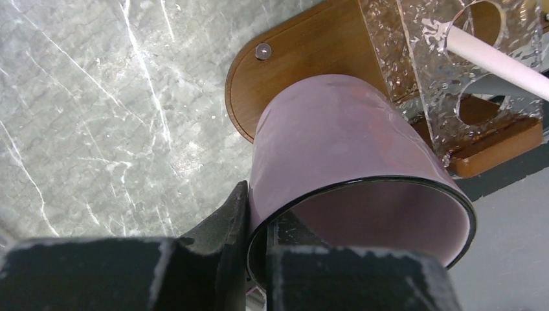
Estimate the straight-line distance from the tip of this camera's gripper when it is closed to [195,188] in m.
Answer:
0.15

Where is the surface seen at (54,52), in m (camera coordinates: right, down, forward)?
(-0.169, -0.081, 0.213)

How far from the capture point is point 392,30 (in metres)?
0.20

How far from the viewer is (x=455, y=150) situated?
0.645ft

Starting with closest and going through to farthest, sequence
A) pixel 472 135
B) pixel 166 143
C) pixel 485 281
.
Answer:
1. pixel 472 135
2. pixel 166 143
3. pixel 485 281

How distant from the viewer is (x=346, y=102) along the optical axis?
4.81 inches

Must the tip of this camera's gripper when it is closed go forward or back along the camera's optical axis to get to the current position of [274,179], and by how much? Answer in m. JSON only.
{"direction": "back", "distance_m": 0.048}

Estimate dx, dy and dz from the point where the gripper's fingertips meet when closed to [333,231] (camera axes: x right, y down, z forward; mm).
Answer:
(38, 22, 1)

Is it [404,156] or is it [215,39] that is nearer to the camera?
[404,156]

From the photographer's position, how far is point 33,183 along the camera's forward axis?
260mm

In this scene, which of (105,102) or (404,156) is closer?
(404,156)

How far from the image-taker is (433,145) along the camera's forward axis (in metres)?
0.20

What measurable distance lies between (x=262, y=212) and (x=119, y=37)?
0.20 metres

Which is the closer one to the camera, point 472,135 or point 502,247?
point 472,135

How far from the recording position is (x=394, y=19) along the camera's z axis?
0.20 metres

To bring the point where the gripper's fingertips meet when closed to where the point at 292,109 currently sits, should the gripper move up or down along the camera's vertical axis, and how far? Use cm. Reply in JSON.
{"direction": "up", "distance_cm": 3.9}

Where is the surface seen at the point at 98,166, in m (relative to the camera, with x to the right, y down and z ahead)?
(-0.164, 0.008, 0.260)

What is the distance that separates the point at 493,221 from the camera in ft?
1.19

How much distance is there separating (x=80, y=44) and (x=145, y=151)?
9.8 centimetres

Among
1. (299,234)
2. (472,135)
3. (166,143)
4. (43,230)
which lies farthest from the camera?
(43,230)

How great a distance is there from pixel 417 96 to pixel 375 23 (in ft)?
0.23

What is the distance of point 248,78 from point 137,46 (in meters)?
0.09

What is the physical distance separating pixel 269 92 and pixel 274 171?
0.425 feet

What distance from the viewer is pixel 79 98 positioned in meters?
0.23

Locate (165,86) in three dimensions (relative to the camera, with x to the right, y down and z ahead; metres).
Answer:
(-0.091, -0.060, 0.235)

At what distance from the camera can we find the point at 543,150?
31.3 centimetres

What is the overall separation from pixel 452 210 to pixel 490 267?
417mm
